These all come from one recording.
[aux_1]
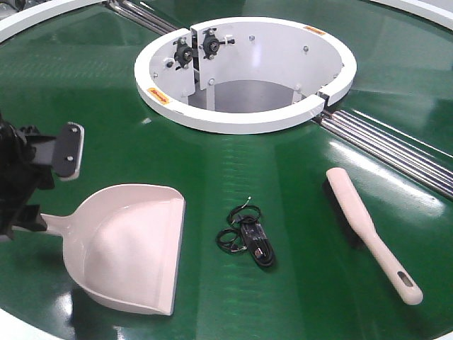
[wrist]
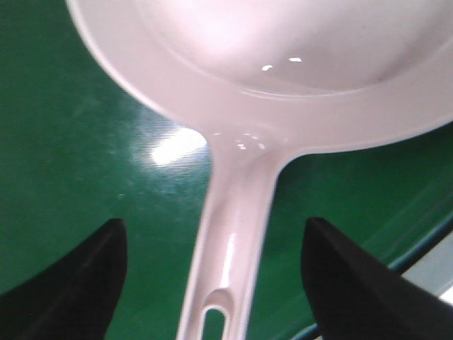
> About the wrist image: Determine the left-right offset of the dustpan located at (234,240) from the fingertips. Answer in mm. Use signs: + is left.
-8
